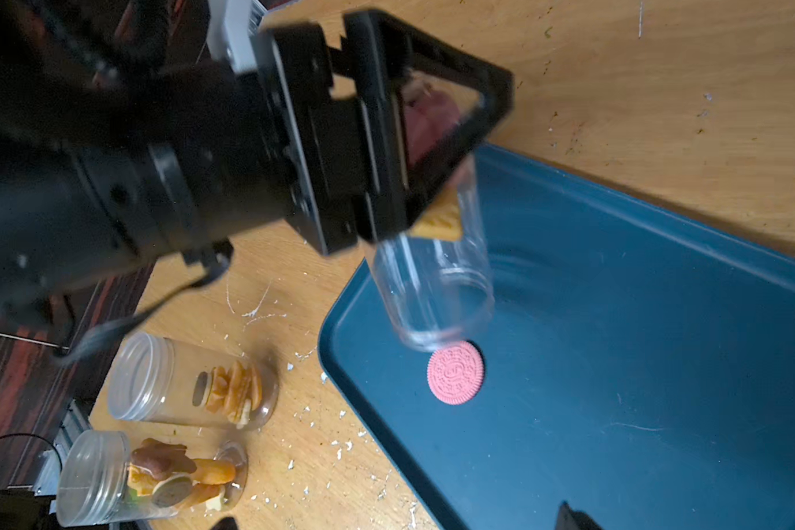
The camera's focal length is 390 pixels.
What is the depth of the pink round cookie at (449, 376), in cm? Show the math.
True size ≈ 4.2 cm
Opposite edges: (429, 385), (482, 364)
Size in pixels = sqrt((482 - 429)^2 + (385 - 364)^2) = 57 px
Distance from the camera = focal length * true size / size in pixels = 390 * 4.2 / 57 = 28.7 cm
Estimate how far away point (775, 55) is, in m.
0.222
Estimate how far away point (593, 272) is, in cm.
24.2
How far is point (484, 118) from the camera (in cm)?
15.7
